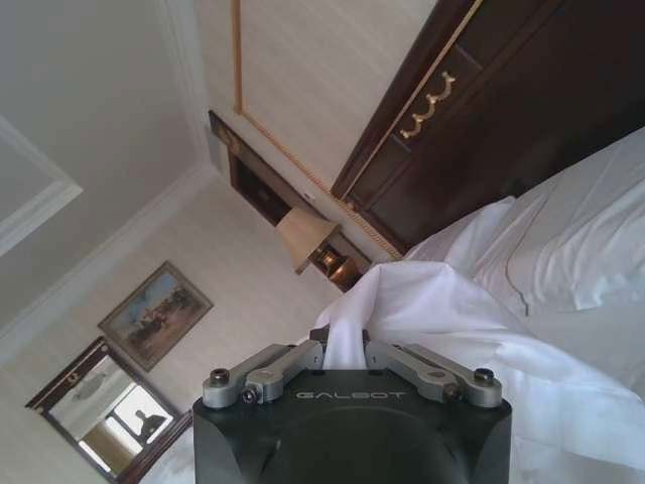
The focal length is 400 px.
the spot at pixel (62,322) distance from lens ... 3.36 m
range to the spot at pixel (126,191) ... 3.18 m
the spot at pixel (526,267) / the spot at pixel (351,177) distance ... 1.23 m
